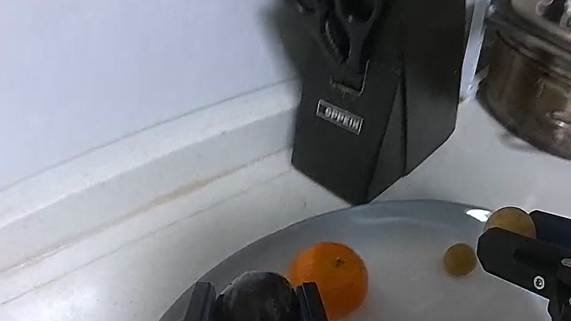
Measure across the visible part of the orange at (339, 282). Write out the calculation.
Actual span ≈ 4.6 cm
Edges: (304, 250), (361, 303)
Span in the image = √((361 − 304)² + (303 − 250)²) = 78 px
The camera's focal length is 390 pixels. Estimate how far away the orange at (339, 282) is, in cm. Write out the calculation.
Distance = focal length × actual span ÷ span in the image = 390 × 4.6 ÷ 78 = 23.0 cm
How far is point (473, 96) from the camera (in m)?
0.443
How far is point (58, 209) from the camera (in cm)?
26.5
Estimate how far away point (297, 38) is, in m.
0.316
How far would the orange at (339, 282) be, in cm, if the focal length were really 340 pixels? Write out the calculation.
Distance = focal length × actual span ÷ span in the image = 340 × 4.6 ÷ 78 = 20.1 cm
